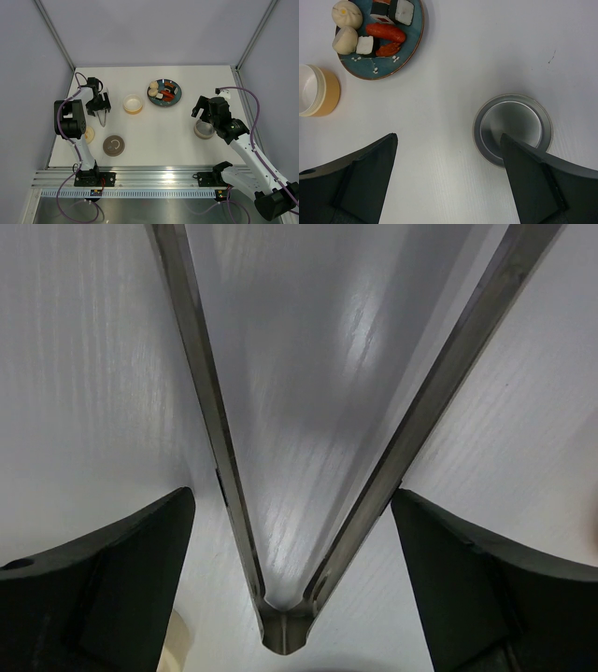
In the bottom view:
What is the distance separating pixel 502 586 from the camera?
0.073 meters

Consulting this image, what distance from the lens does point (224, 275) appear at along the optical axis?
10.5 cm

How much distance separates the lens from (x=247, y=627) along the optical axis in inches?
8.20

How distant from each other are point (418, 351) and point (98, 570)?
0.110 metres

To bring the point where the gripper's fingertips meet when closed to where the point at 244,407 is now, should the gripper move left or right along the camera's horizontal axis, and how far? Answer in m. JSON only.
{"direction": "left", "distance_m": 0.018}

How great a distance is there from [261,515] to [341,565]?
0.163 feet

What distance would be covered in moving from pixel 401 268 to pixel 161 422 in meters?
0.094

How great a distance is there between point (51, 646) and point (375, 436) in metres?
0.111

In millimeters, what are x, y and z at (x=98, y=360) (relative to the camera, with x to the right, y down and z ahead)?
(-66, -30, 119)

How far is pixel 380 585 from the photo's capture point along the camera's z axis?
0.619ft

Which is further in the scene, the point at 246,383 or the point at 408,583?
the point at 408,583

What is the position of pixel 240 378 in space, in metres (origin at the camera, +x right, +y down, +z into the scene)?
(-0.020, -0.025, 0.123)

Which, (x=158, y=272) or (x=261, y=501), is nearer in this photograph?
(x=158, y=272)

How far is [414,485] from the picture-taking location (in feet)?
0.496

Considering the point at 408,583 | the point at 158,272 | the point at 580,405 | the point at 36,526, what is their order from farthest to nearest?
the point at 408,583, the point at 36,526, the point at 580,405, the point at 158,272

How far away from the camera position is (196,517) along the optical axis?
159 mm

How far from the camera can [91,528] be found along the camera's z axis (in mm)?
162

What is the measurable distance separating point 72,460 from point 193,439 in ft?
0.163

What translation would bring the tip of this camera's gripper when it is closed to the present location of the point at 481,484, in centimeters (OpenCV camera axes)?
(7.8, -0.5, 0.3)

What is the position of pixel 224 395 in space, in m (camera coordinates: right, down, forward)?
(-0.026, -0.020, 0.127)

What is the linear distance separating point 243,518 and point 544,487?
130mm

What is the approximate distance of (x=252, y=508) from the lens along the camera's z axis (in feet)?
0.513

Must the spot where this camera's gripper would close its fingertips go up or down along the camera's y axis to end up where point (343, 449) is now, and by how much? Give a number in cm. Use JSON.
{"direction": "up", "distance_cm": 2.0}

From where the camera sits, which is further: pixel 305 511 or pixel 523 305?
pixel 305 511

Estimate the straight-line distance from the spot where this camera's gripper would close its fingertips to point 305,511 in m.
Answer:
0.012

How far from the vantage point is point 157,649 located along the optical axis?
112 mm

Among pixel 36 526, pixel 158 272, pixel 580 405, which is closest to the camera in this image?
pixel 158 272
